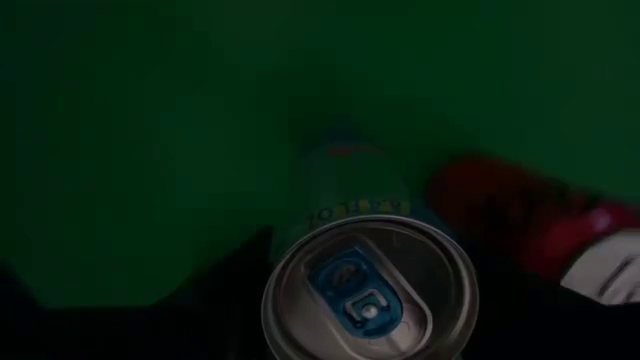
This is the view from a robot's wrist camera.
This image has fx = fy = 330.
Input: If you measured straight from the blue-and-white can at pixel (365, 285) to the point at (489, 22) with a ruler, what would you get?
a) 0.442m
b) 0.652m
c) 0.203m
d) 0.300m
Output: c
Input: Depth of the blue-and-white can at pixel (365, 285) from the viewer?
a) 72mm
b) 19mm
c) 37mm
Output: a
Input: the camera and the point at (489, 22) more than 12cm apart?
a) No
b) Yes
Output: b
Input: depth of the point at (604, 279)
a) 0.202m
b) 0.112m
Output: b
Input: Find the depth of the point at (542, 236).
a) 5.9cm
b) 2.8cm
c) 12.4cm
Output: c
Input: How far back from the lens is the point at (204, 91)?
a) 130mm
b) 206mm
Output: b
